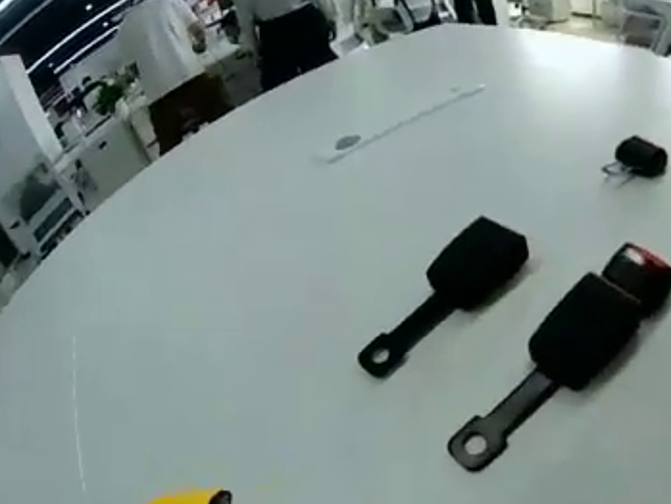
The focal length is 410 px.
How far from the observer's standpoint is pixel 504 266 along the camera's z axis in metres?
0.292

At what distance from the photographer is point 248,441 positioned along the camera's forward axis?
278 mm

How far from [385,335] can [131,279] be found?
0.407 m

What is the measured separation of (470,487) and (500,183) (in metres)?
0.301

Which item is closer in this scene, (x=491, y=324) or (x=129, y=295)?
(x=491, y=324)

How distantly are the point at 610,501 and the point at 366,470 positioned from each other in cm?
15.1

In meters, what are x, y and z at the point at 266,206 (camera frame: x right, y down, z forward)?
(-0.090, -0.058, 0.519)

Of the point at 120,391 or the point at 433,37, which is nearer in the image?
the point at 120,391

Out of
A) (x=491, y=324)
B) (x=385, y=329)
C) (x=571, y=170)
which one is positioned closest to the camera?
(x=491, y=324)

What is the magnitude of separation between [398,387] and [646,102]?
0.546 m

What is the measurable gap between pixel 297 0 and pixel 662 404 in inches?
84.99

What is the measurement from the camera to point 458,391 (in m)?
0.247

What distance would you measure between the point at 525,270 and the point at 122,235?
656 mm

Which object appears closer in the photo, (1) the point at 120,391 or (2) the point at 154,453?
(2) the point at 154,453

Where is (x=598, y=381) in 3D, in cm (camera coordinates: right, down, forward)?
(16.4, 8.2, 21.0)

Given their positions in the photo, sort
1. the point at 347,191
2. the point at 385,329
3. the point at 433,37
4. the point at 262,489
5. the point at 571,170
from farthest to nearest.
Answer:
the point at 433,37 > the point at 347,191 > the point at 571,170 > the point at 385,329 > the point at 262,489

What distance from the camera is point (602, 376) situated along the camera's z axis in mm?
211

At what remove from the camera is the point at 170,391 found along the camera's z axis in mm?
347

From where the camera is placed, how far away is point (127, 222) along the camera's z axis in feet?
2.297

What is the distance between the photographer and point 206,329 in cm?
38.7

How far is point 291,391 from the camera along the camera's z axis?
0.976ft

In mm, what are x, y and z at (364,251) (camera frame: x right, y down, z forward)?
(27, -1, 385)

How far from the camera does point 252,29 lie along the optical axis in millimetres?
1906
